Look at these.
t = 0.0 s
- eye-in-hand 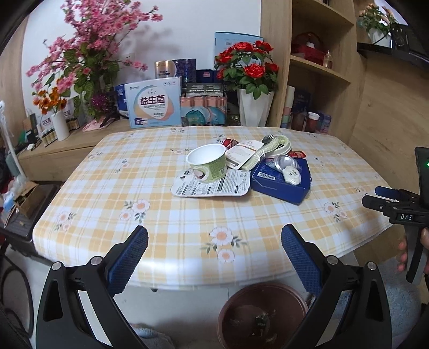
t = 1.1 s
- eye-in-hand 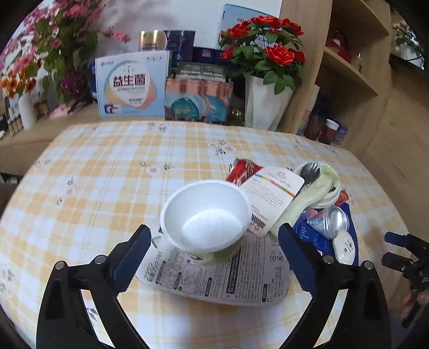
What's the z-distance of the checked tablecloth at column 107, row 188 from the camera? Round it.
Roughly 24cm

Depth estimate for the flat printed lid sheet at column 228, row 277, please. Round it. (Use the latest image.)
Roughly 15cm

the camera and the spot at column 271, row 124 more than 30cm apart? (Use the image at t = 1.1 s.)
Yes

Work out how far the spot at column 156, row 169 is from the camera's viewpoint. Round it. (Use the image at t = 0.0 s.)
Roughly 42cm

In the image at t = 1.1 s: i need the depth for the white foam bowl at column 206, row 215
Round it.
Roughly 20cm

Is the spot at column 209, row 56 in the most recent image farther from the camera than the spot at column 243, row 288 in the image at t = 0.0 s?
Yes

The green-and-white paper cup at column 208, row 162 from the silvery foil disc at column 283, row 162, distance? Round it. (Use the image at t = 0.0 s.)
Roughly 18cm

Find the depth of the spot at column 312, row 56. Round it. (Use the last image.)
Roughly 35cm

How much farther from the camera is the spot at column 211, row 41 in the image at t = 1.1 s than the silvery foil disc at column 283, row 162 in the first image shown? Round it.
22cm

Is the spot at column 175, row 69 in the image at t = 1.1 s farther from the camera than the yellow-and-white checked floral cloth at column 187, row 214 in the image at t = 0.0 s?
Yes

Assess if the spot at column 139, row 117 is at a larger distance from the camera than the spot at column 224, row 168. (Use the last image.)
Yes

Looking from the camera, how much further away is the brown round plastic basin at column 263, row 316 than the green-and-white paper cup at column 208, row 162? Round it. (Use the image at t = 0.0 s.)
Roughly 16cm

